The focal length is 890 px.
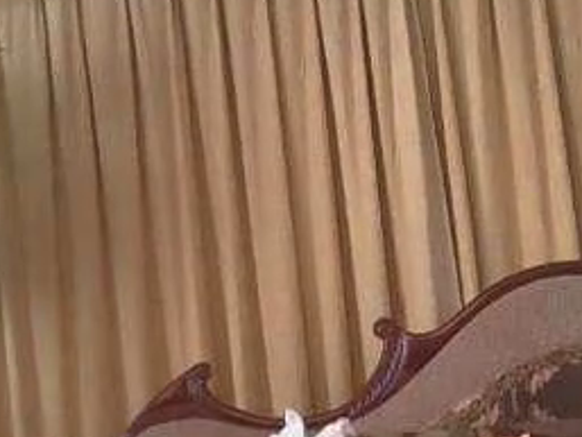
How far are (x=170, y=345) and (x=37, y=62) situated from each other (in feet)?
3.90

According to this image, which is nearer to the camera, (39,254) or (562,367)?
(562,367)

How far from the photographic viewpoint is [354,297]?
3139 millimetres

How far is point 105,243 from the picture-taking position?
3.30 m

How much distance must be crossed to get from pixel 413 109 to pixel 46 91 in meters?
1.38

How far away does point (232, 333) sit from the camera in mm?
3188

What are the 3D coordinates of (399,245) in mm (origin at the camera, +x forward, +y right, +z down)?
(3102, 381, 99)

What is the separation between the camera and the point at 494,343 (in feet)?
8.11

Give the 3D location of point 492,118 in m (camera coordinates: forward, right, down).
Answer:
(3.168, 0.712, -0.347)

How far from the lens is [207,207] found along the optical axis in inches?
128.54

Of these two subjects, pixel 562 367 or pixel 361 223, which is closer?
pixel 562 367

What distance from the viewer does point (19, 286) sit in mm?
3333

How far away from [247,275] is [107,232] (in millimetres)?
554

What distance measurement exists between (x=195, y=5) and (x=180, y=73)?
0.838 feet

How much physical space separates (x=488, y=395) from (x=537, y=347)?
25.1cm

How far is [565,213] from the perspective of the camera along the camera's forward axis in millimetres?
3057

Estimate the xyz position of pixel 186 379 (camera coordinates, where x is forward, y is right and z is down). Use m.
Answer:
(2.623, -0.310, 0.483)

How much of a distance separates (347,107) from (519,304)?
103.2cm

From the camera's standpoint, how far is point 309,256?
318.0 cm

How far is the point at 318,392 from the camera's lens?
10.283ft
